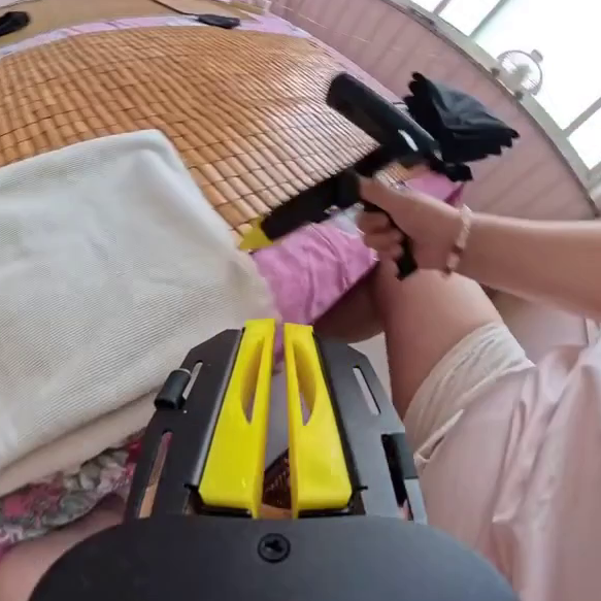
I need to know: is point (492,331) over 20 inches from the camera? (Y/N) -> N
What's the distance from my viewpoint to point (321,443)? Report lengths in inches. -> 2.8 inches
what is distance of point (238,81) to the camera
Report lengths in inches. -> 23.0 inches
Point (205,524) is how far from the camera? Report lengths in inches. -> 1.8 inches
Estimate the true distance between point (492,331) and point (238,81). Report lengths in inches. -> 29.3 inches
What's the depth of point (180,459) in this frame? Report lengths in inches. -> 2.5 inches
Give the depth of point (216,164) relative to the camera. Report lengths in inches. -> 16.6 inches
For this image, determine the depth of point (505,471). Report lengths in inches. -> 8.2 inches
